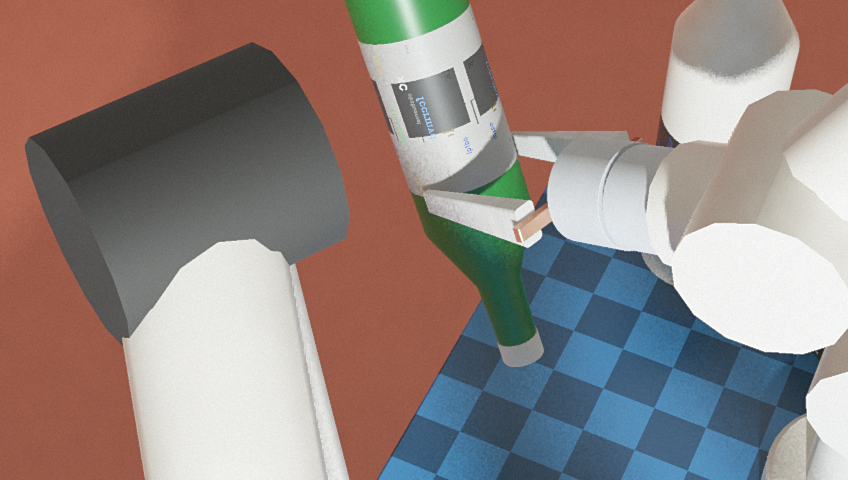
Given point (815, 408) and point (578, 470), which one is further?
point (578, 470)

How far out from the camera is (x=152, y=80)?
259.0 cm

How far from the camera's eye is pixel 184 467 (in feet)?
1.718

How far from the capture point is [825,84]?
257.5cm

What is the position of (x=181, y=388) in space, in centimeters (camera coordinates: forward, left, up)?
(52.7, 8.2, -5.0)

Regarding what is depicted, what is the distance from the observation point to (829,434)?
38.85 inches

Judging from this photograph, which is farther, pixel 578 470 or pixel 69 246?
pixel 578 470

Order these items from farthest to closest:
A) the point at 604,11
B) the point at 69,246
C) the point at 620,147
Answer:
the point at 604,11 → the point at 620,147 → the point at 69,246

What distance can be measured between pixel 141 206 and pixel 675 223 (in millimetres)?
416

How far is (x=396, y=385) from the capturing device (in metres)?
2.194

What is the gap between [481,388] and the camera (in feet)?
3.902

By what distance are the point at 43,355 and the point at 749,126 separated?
5.150ft

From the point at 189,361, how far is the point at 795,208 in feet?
1.254

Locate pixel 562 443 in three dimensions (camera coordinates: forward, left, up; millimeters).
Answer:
(1157, -103, -151)

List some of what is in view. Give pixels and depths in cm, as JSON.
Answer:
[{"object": "bottle", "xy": [451, 143], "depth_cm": 100.0}]

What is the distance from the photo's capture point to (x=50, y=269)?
2.332 m

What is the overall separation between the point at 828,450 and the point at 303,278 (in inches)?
53.30

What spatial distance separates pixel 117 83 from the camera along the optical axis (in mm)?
2586
